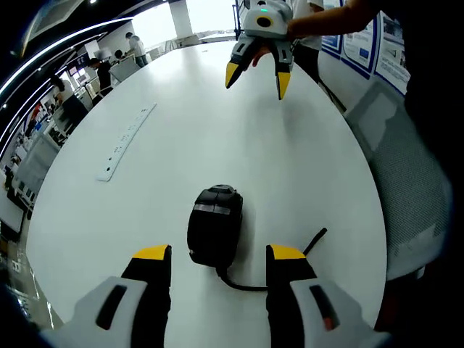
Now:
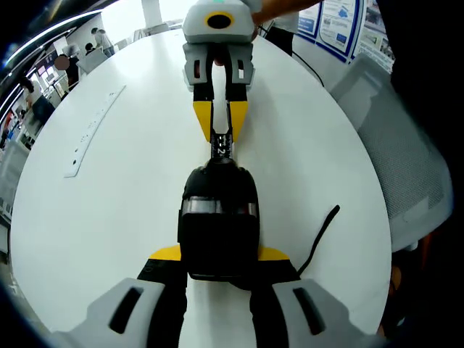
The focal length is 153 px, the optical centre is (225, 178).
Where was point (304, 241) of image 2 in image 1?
hidden
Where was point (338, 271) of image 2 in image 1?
hidden
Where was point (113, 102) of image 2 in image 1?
[145, 119]
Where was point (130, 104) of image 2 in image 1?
[160, 124]
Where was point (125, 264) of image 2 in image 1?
hidden
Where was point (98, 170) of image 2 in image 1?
[130, 180]
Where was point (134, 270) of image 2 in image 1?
hidden
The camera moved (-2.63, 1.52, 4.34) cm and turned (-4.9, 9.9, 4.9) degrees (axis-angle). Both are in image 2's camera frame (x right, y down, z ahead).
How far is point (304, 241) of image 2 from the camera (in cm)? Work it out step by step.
Same point in image 1: hidden, so can't triangulate
Estimated depth ≈ 14.5 cm
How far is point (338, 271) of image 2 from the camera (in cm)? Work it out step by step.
Same point in image 1: hidden, so can't triangulate
Estimated depth ≈ 12.4 cm
